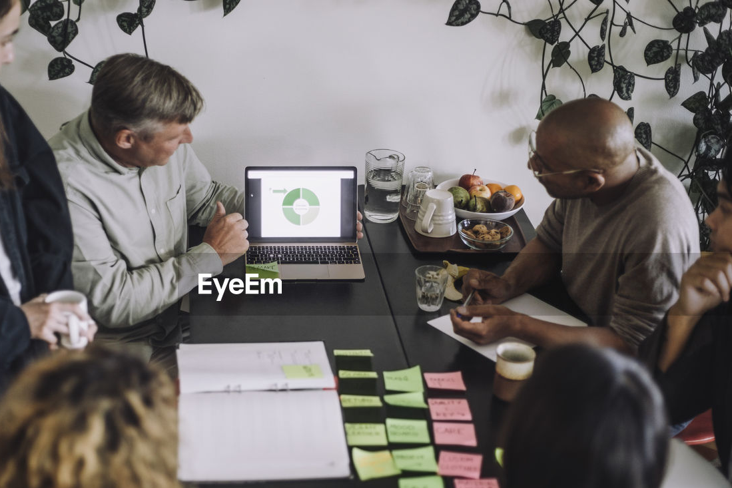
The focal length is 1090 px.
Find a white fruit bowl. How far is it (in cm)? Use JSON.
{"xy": [483, 215], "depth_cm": 275.4}
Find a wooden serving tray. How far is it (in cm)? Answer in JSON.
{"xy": [455, 239], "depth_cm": 268.5}
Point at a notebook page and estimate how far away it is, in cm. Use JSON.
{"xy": [260, 437], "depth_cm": 199.5}
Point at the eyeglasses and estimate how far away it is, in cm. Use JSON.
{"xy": [539, 161], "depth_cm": 236.9}
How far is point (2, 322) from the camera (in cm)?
207.8
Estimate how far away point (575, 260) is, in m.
2.474
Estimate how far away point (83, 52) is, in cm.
280.4
